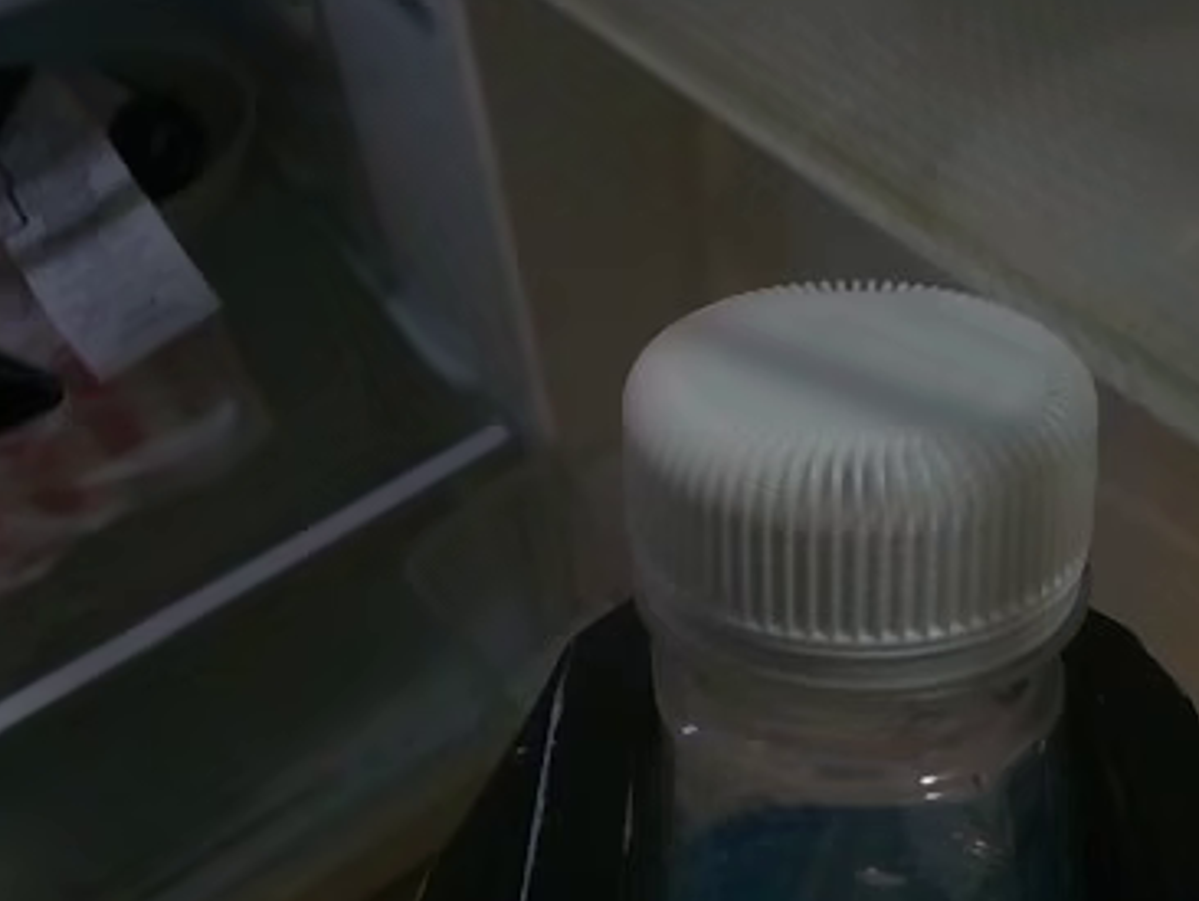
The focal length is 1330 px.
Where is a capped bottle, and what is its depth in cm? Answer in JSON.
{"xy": [859, 571], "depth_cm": 6.9}
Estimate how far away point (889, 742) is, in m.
0.074
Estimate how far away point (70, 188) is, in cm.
49.2
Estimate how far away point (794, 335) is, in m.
0.082
